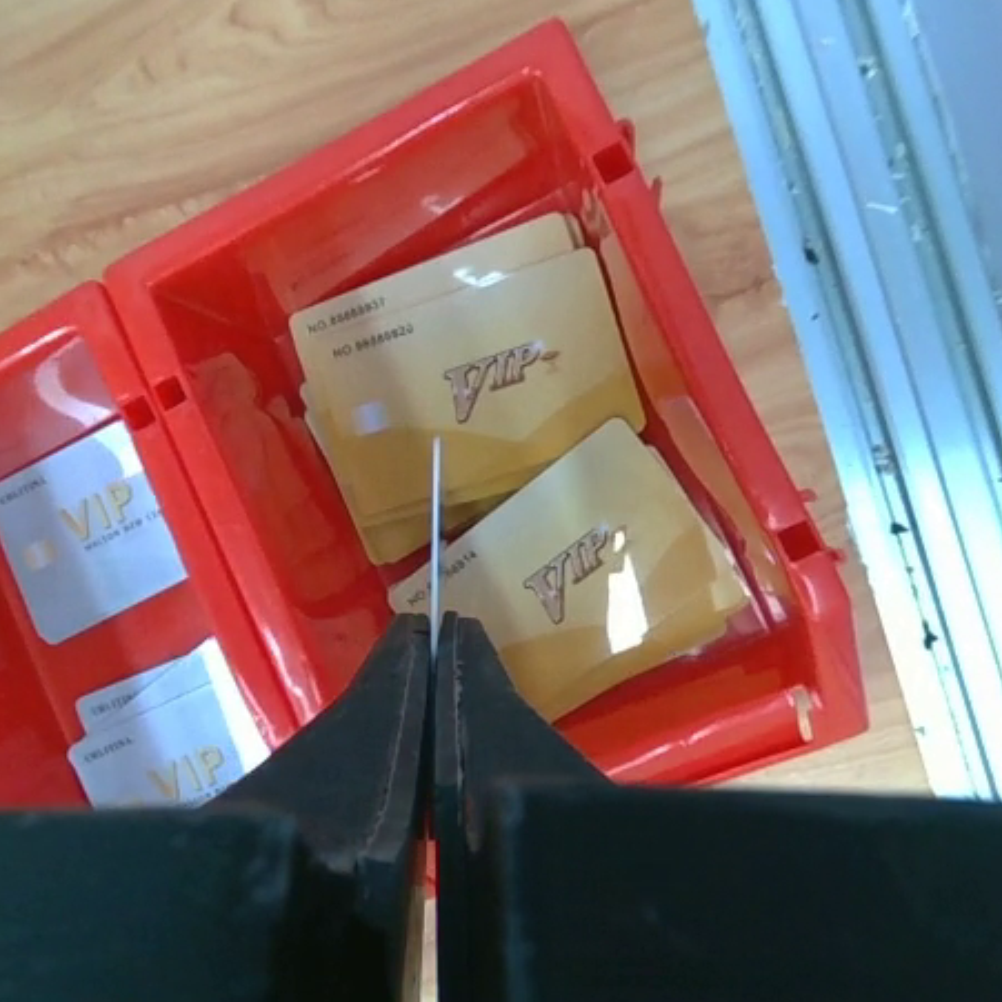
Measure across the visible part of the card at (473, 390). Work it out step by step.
Actual span ≈ 5.8 cm
Edge pixels: (443, 299), (507, 490)
Apparent span = √((507 - 443)² + (490 - 299)²) = 201 px
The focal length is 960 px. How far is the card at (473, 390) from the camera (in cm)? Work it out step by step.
Distance from the camera = focal length · actual span / apparent span = 960 · 5.8 / 201 = 27.7 cm
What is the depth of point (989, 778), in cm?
26.9
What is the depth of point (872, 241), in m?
0.281
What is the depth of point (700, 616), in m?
0.265
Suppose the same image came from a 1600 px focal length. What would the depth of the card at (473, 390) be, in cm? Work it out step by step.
Distance from the camera = focal length · actual span / apparent span = 1600 · 5.8 / 201 = 46.2 cm
